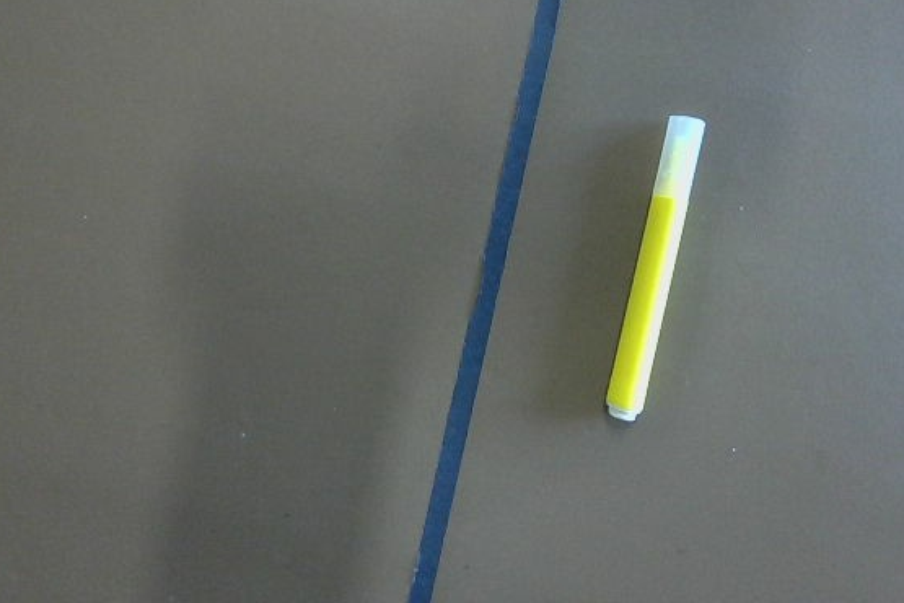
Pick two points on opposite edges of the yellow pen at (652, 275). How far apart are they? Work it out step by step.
Real size ~ 13.3 cm
Edge pixels: (621, 419), (687, 115)
Size in pixels = sqrt((687 - 621)**2 + (419 - 115)**2) = 311 px
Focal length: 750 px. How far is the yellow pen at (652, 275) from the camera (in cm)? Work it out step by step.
Distance = focal length * real size / size in pixels = 750 * 13.3 / 311 = 32.1 cm
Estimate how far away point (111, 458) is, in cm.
34.1
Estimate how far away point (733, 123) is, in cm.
33.2
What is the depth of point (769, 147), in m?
0.332
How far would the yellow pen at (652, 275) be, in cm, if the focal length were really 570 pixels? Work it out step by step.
Distance = focal length * real size / size in pixels = 570 * 13.3 / 311 = 24.4 cm
